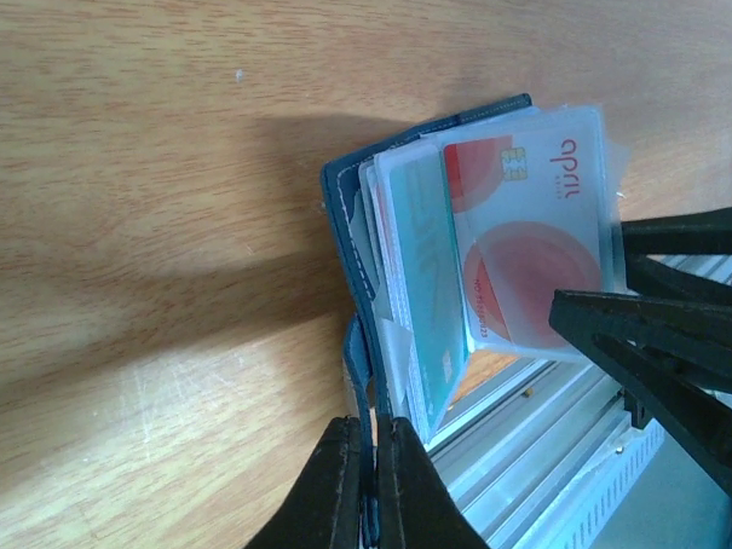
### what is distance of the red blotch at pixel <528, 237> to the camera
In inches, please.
6.6 in.

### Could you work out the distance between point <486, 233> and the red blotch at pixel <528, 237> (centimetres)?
1.6 cm.

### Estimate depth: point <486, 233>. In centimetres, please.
17.6 cm.

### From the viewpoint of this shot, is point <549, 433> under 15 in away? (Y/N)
Y.

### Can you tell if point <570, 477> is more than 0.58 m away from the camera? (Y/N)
N.

